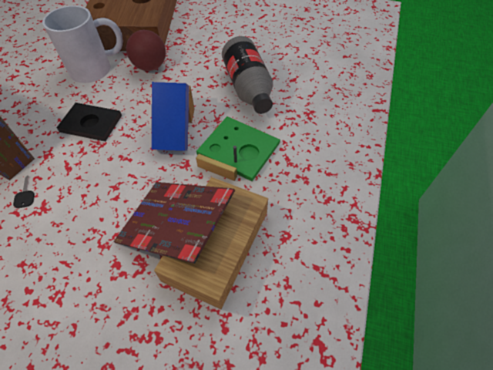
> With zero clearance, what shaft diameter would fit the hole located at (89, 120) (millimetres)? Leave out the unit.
29
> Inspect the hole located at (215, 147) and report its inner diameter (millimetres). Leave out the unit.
16
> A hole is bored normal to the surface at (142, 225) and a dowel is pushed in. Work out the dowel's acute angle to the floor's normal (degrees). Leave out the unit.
25
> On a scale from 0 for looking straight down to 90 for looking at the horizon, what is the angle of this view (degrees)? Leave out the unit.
34
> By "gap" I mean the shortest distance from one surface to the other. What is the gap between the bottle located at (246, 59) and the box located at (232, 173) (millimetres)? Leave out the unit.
107
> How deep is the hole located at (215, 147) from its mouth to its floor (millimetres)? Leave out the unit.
4
